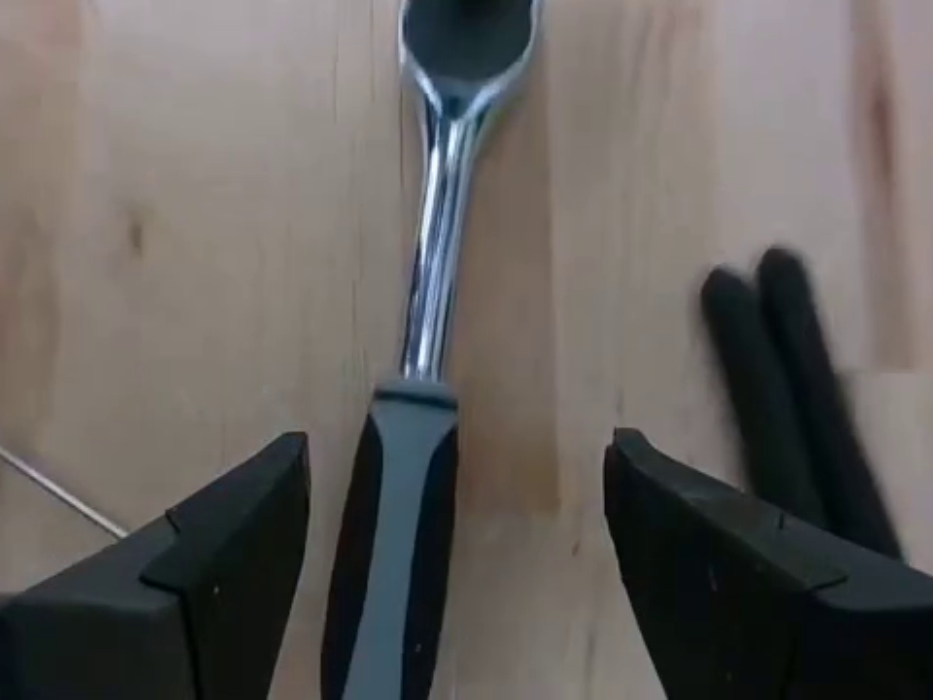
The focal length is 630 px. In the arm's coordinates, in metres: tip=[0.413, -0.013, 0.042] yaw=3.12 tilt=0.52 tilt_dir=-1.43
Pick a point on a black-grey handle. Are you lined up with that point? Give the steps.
Black-grey handle: pixel (389, 535)
Spot straight below the gripper: (461, 464)
Offset right in the picture ≈ -0.016 m
Offset up in the picture ≈ -0.015 m
Picture right, in the arm's axes = (cos(yaw), sin(yaw)) = (cos(3.12), sin(3.12)) = (-1.000, 0.022)
Picture up, in the arm's axes = (-sin(yaw), cos(yaw)) = (-0.022, -1.000)
Move = offset right × picture right + offset up × picture up = -0.016 × (-1.000, 0.022) + (-0.015) × (-0.022, -1.000) = (0.016, 0.015) m
Goal = tip + move = (0.413, -0.013) + (0.016, 0.015) = (0.429, 0.002) m
Distance to move = √(0.016² + 0.015²) = 0.022 m
Lined up (within 0.02 m)? 0.022 ≥ 0.02, so no
